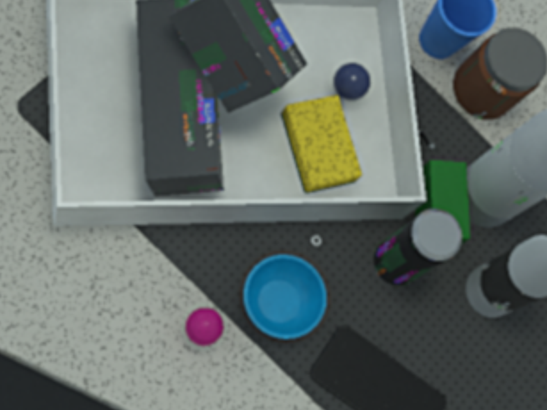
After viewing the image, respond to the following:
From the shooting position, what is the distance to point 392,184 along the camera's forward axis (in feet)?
4.198

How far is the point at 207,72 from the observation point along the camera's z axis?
116.4 centimetres

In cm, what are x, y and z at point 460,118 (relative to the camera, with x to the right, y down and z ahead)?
(21.9, -10.1, 132.5)

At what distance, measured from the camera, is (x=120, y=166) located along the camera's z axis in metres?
1.213

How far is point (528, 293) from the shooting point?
1.152m

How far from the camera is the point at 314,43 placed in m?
1.304

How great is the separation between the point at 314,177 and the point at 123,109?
21.6 centimetres

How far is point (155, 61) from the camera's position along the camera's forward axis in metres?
1.182

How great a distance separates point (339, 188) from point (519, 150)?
0.720 ft

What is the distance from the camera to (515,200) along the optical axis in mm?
1196

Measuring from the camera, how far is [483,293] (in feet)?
4.023

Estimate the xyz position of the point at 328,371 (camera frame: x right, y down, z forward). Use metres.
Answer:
(0.058, 0.175, 1.199)
